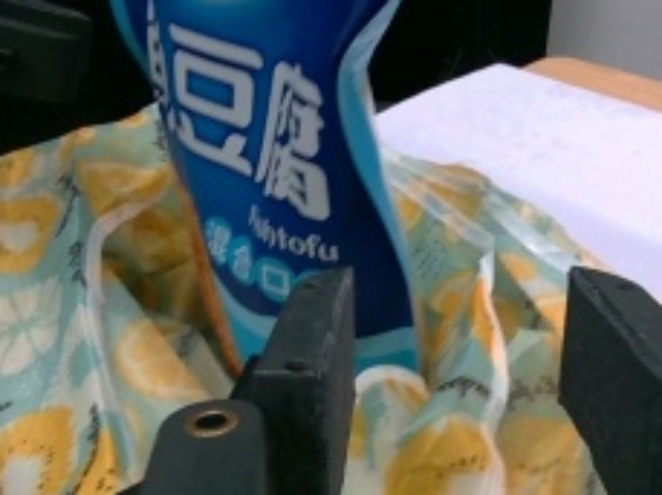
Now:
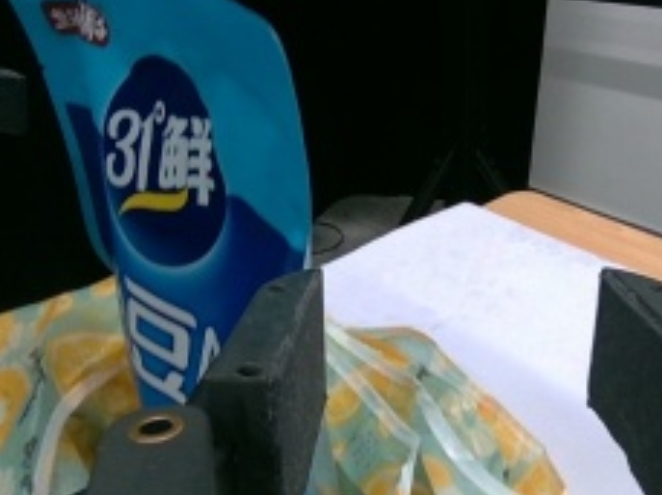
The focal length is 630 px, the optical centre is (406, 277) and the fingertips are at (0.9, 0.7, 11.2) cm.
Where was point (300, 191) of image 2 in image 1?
out of view
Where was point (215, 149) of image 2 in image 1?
out of view
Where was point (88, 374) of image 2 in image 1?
[119, 204]
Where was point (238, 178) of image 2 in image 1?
out of view
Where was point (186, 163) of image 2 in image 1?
out of view
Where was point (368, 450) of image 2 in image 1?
[435, 260]
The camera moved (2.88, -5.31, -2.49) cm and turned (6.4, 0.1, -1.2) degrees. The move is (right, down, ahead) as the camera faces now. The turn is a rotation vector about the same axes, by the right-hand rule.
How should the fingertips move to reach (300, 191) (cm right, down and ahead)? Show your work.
In image 1: out of view, so can't triangulate
Depth ≈ 15.9 cm
Right of the camera = (x - centre x) * depth / focal length = (300 - 406) * 15.9 / 630 = -2.7 cm
Down from the camera = (y - centre y) * depth / focal length = (191 - 277) * 15.9 / 630 = -2.2 cm
Offset = (right, down, depth) - fingertips = (-2.7, -2.2, 15.9) - (0.9, 0.7, 11.2) = (-3.6, -2.9, 4.7) cm
Would closing now pinch that exact spot? no
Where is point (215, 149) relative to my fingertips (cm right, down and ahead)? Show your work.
In image 1: out of view, so can't triangulate
Depth ≈ 16.9 cm
Right of the camera = (x - centre x) * depth / focal length = (215 - 406) * 16.9 / 630 = -5.1 cm
Down from the camera = (y - centre y) * depth / focal length = (149 - 277) * 16.9 / 630 = -3.4 cm
Offset = (right, down, depth) - fingertips = (-5.1, -3.4, 16.9) - (0.9, 0.7, 11.2) = (-6.0, -4.1, 5.7) cm
Would closing now pinch that exact spot? no
